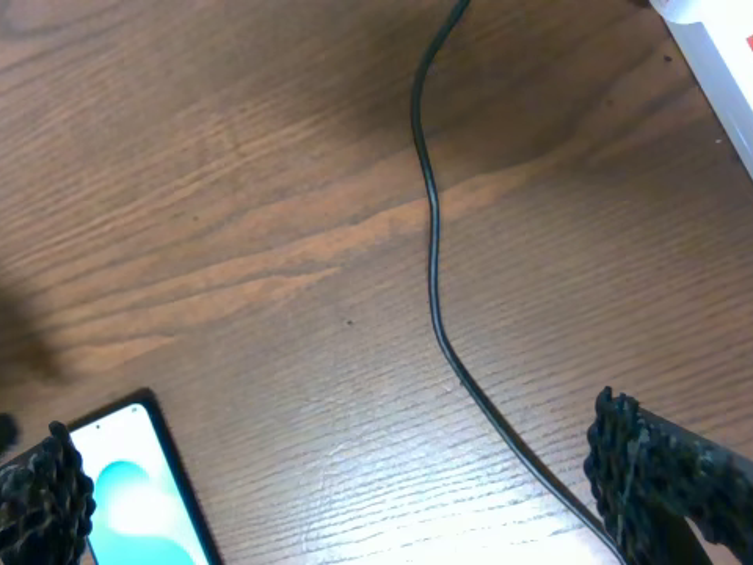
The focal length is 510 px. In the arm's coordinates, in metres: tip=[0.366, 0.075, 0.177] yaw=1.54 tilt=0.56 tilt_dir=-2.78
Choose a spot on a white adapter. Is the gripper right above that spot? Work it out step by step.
White adapter: at (752, 41)
Where the gripper would land: (400, 373)
Offset right in the image ≈ 0.155 m
Offset up in the image ≈ 0.151 m
Image right, in the arm's axes = (cos(yaw), sin(yaw)) = (cos(1.54), sin(1.54)) = (0.031, 1.000)
Image up, in the arm's axes = (-sin(yaw), cos(yaw)) = (-1.000, 0.031)
Move = offset right · image right + offset up · image up = 0.155 · (0.031, 1.000) + 0.151 · (-1.000, 0.031) = (-0.146, 0.160) m
New position = tip + move = (0.366, 0.075) + (-0.146, 0.160) = (0.220, 0.235) m
Distance to move = √((-0.146)² + 0.160²) = 0.217 m
Lined up (within 0.02 m)? 0.217 ≥ 0.02, so no
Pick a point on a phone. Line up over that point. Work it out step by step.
Phone: at (148, 524)
Where the gripper would land: (400, 373)
Offset right in the image ≈ -0.148 m
Offset up in the image ≈ -0.093 m
Image right, in the arm's axes = (cos(yaw), sin(yaw)) = (cos(1.54), sin(1.54)) = (0.031, 1.000)
Image up, in the arm's axes = (-sin(yaw), cos(yaw)) = (-1.000, 0.031)
Move = offset right · image right + offset up · image up = -0.148 · (0.031, 1.000) + (-0.093) · (-1.000, 0.031) = (0.088, -0.151) m
New position = tip + move = (0.366, 0.075) + (0.088, -0.151) = (0.454, -0.076) m
Distance to move = √(0.088² + (-0.151)²) = 0.175 m
Lined up before moving (within 0.02 m)? 0.175 ≥ 0.02, so no
